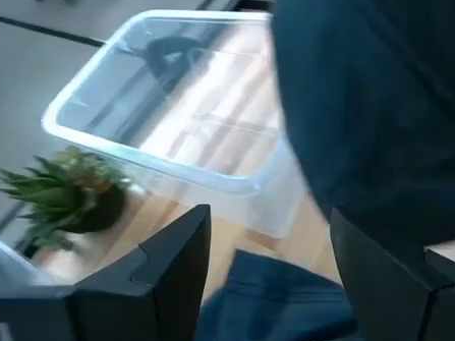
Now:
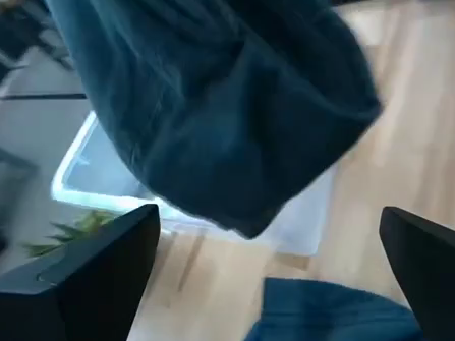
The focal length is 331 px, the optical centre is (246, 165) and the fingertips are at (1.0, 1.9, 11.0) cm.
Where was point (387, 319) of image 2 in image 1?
[334, 301]
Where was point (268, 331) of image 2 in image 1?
[231, 296]
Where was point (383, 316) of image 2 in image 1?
[331, 299]
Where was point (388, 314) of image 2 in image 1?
[336, 297]
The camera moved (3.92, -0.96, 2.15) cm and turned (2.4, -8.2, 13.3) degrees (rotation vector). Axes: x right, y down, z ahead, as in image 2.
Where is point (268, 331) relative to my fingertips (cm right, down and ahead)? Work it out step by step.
In image 1: (231, 296)
Lens distortion: small
With the camera's turn undone = (231, 296) rotated by (-2.4, 8.2, -13.3) degrees = (311, 308)
Parallax in x = 311 - 268 = 43 px
Pixels from centre = 311 - 246 = 65 px
Depth = (focal length · move right - pixels from centre · move ahead) / parallax = (331 · 3.92 - 65 · 2.15) / 43 = (1297.52 - 139.75) / 43 = 1157.77 / 43 = 26.9 cm
Right of the camera = (x - centre x) · depth / focal length = (268 - 246) · 26.9 / 331 = 1.8 cm
Down from the camera = (y - centre y) · depth / focal length = (331 - 165) · 26.9 / 331 = 13.5 cm
From the fingertips = (right, down, depth) - fingertips = (1.8, 13.5, 26.9) - (1.0, 1.9, 11.0) = (0.8, 11.6, 15.9) cm
Would the fingertips close on that exact spot? no
